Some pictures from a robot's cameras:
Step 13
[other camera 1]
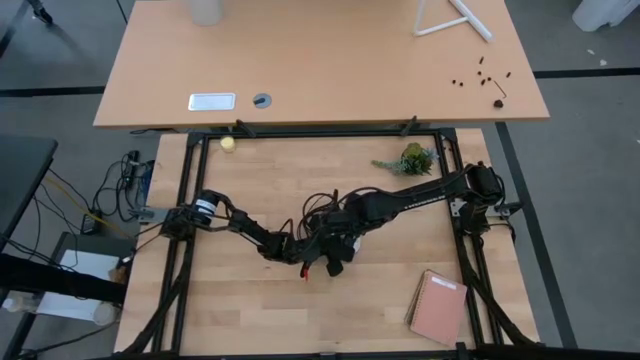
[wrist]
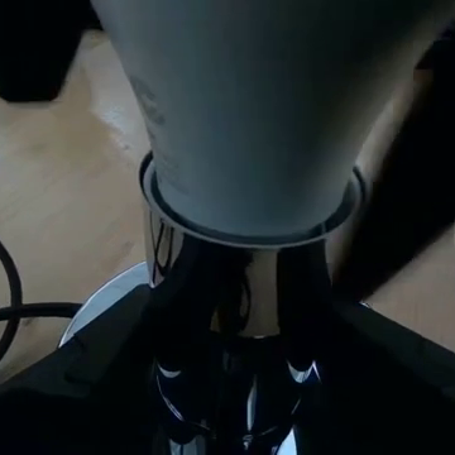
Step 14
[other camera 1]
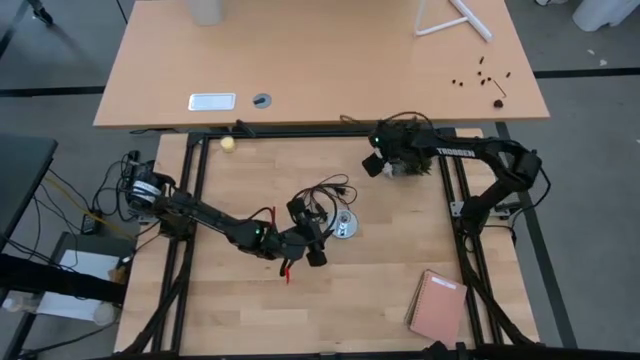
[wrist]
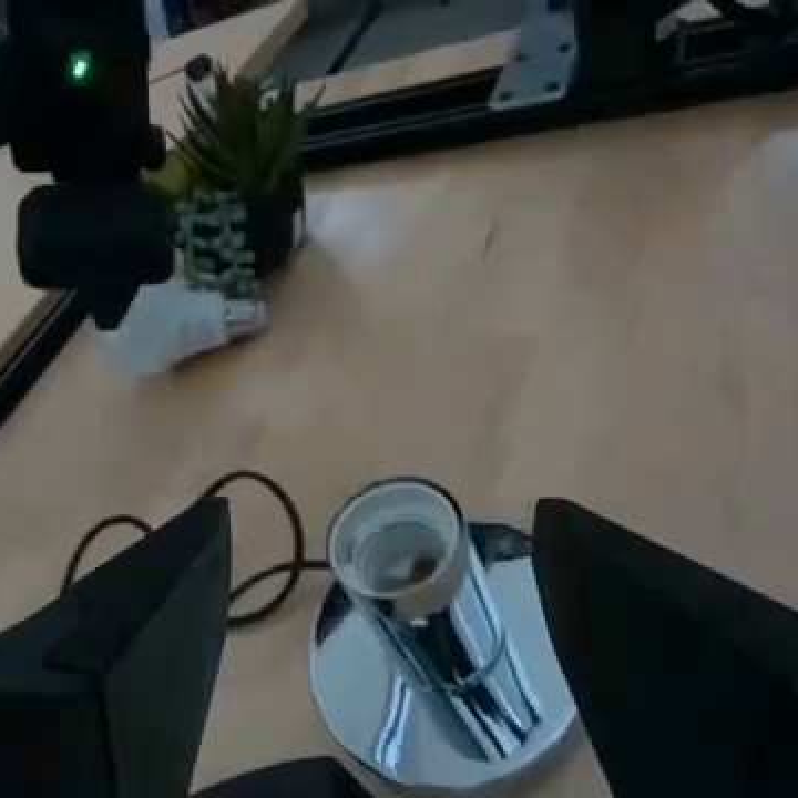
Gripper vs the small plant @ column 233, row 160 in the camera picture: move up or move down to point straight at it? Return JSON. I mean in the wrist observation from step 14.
{"result": "up"}
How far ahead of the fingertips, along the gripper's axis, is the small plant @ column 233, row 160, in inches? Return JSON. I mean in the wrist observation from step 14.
{"result_in": 13.3}
